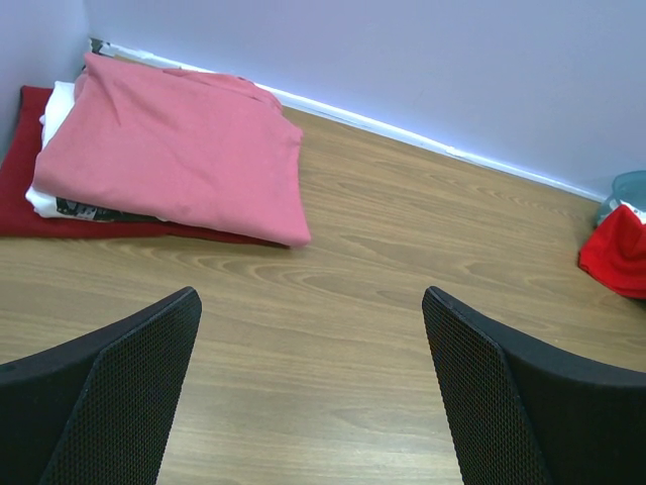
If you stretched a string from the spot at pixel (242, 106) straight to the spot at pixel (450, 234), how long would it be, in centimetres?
I get 34.3 cm.
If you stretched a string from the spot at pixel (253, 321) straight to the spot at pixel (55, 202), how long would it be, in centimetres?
I get 22.0 cm.
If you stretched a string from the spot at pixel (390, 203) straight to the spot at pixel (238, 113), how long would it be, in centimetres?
I get 24.8 cm.
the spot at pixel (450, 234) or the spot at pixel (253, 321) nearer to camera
That would be the spot at pixel (253, 321).
